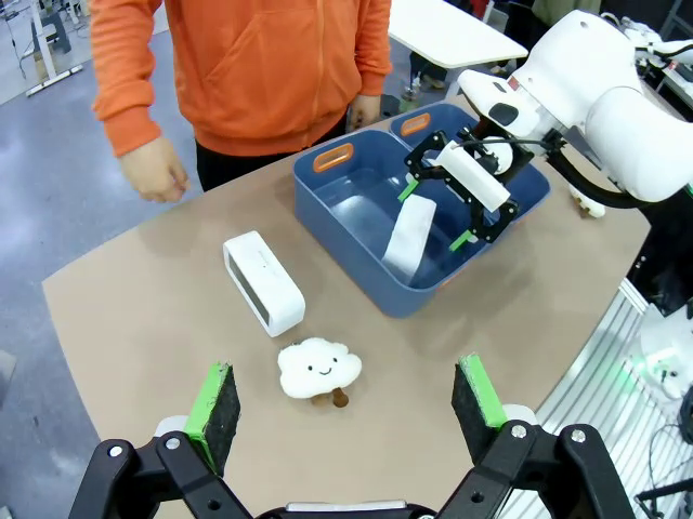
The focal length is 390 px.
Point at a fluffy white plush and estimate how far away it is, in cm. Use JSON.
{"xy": [316, 367], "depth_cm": 45.0}
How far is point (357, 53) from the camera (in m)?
0.692
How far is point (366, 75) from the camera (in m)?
0.722
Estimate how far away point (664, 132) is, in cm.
26.1
